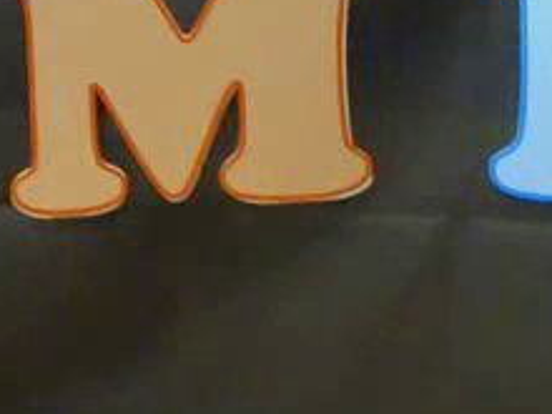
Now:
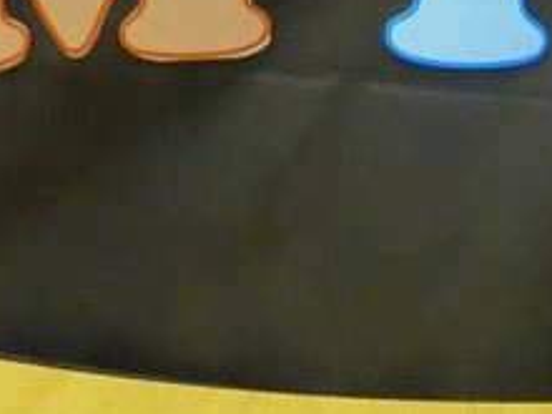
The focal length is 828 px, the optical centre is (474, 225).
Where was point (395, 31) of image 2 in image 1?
[499, 166]
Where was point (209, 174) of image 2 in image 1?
[321, 313]
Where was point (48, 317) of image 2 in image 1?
out of view
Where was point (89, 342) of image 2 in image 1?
out of view
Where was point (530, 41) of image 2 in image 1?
out of view
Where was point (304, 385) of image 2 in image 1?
out of view
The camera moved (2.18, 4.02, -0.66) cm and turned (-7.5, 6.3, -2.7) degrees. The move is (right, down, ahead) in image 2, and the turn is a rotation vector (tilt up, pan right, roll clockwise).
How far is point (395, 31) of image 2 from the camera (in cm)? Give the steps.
Same point in image 1: (499, 166)
Lens distortion: too large to triangulate
Estimated depth ≈ 73.5 cm
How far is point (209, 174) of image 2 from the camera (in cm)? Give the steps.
Same point in image 1: (321, 313)
Lens distortion: too large to triangulate
Estimated depth ≈ 74.8 cm
